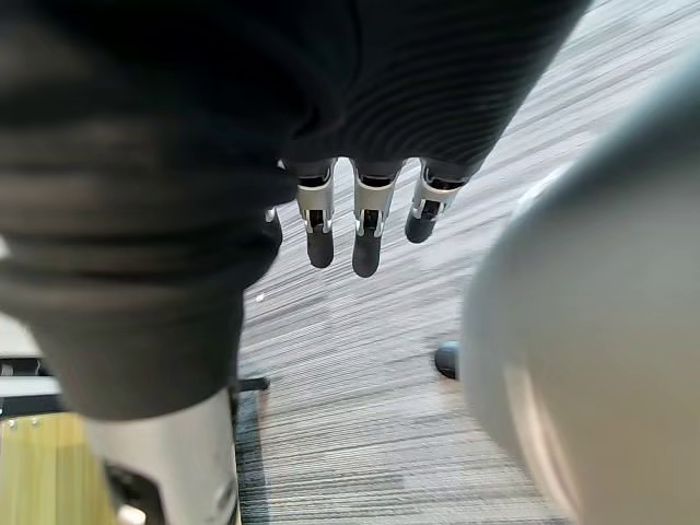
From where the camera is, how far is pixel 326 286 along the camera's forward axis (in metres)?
0.696

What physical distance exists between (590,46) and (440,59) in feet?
2.293

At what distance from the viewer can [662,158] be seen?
12.5cm

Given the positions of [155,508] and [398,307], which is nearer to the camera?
[155,508]

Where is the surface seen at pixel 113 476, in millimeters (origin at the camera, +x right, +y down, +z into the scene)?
(-43, 38, 61)

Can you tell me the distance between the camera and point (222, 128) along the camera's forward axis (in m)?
0.045

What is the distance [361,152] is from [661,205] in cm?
12.6

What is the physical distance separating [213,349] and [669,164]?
170 millimetres

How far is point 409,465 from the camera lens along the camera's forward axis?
54.9 centimetres

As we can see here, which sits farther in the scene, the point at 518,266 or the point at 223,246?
the point at 518,266

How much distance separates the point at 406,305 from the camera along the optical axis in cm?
60.1

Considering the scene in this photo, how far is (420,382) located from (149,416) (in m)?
0.557

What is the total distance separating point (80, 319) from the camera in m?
0.047

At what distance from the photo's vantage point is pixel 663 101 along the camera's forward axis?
0.490ft

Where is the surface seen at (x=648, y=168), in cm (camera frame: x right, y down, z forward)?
(12.0, -4.1, 12.7)

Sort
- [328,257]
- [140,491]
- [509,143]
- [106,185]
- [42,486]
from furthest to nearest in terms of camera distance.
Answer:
[509,143] > [42,486] > [328,257] > [140,491] > [106,185]

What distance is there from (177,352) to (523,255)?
157 mm

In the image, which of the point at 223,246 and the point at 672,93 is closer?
the point at 223,246

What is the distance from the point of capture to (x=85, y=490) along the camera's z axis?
0.434 meters

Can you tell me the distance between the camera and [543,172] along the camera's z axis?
20.85 inches

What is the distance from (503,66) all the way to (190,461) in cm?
9.2

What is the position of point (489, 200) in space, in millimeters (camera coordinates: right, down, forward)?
(254, -126, 564)

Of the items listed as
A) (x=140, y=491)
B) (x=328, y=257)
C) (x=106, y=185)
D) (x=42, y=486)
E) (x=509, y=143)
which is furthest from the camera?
(x=509, y=143)
